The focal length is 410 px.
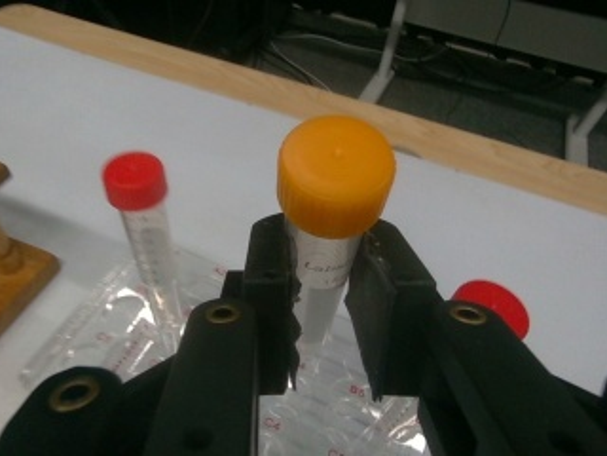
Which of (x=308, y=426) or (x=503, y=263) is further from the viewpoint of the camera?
(x=503, y=263)

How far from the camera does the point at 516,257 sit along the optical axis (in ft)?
1.00

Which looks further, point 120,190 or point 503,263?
point 503,263

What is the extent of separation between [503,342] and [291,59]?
1.87 metres

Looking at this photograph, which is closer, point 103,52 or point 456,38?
point 103,52

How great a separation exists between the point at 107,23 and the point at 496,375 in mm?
1698

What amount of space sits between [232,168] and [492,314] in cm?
28.4

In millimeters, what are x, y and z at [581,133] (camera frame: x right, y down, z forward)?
(986, -334, 1516)

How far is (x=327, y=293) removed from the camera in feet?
0.29

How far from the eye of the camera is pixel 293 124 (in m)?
0.38

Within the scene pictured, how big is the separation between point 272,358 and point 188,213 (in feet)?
0.77

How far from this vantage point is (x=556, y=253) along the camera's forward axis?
1.021 ft

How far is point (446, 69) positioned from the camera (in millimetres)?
1832

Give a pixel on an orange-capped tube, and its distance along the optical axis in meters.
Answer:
[332,204], 0.058 meters

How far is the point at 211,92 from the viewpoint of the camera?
44.1cm

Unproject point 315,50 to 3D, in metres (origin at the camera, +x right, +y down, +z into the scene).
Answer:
(0.053, -0.795, 1.849)

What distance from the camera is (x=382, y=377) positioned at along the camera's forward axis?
0.08 m

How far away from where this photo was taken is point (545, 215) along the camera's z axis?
0.34 m
